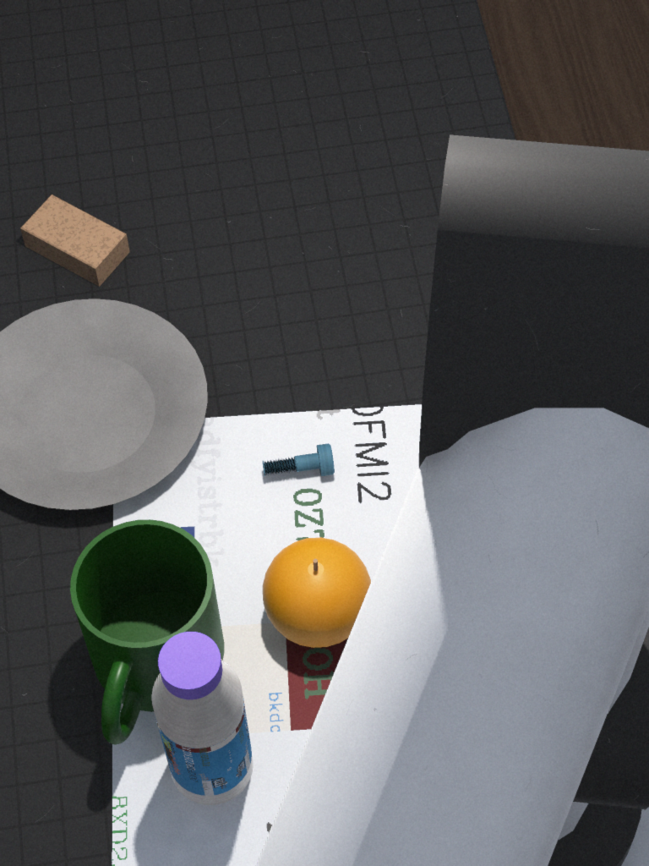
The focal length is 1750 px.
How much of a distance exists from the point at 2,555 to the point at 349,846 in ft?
1.93

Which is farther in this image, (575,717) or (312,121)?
(312,121)

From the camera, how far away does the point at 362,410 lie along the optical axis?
107.7cm

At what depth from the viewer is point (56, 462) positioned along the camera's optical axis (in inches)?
41.65

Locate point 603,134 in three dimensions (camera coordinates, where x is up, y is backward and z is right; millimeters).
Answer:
(371, -2173, 347)

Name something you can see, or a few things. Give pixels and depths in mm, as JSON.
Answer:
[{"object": "bottle", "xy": [202, 720], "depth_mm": 857}, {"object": "box", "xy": [75, 240], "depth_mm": 1125}]

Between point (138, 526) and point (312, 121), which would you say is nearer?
point (138, 526)

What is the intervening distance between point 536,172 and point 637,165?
3.0 cm

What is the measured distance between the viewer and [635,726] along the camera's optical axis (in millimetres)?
755

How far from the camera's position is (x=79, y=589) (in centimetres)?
93.5

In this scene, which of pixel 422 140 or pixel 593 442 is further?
pixel 422 140

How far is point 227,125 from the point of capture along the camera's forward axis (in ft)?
3.94

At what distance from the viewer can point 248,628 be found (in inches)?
39.46

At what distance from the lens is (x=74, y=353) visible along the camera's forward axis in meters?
1.10

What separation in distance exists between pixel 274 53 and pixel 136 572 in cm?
43.1

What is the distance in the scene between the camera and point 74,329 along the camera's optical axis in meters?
1.10

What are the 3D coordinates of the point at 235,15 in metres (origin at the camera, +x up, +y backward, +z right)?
(0.299, -1.253, -0.064)

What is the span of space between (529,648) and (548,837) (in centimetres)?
5.8
